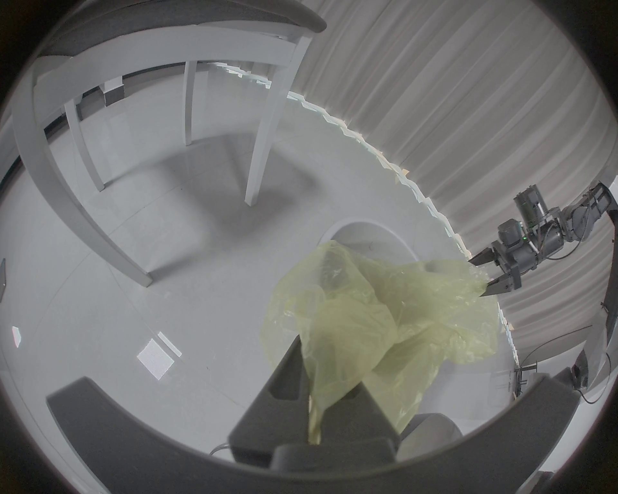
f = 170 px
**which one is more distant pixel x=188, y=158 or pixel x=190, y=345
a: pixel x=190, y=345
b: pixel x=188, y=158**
b: pixel x=188, y=158

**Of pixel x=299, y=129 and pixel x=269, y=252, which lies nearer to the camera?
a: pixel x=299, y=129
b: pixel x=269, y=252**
b: pixel x=269, y=252

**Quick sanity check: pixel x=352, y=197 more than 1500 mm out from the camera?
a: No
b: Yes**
a: No

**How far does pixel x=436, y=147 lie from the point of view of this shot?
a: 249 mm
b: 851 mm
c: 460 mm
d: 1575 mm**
b: 851 mm

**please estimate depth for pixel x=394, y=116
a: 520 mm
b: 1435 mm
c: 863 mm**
c: 863 mm

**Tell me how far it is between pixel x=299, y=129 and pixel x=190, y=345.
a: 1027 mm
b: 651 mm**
a: 1027 mm

